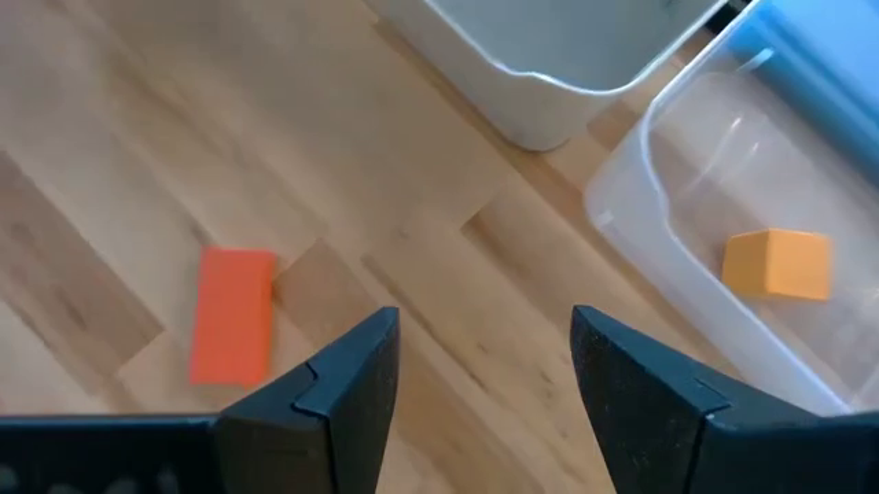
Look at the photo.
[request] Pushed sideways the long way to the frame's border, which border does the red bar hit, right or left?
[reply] Right.
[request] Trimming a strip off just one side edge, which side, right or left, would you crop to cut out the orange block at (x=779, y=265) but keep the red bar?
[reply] Right.
